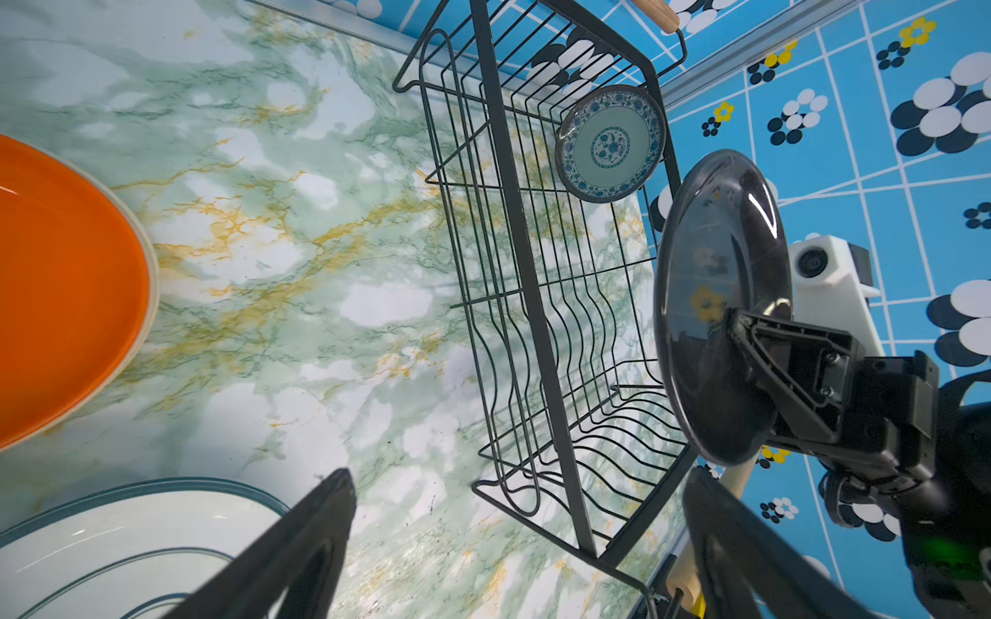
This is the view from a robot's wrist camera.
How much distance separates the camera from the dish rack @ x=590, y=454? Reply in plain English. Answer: Roughly 49.0cm from the viewpoint.
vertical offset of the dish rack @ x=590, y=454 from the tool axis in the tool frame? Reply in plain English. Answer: Go 32.7cm down.
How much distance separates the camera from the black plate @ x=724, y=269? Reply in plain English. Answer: Roughly 20.6cm from the viewpoint.
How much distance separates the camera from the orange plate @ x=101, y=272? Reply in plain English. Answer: Roughly 19.6cm from the viewpoint.
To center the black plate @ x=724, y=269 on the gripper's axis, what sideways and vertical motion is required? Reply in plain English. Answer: Jog 12.6cm to the right and 0.5cm up.
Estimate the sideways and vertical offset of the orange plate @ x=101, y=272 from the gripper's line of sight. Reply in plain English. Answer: Translate 23.3cm to the left and 0.8cm up.
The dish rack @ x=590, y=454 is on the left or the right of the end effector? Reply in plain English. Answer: It's right for the dish rack @ x=590, y=454.
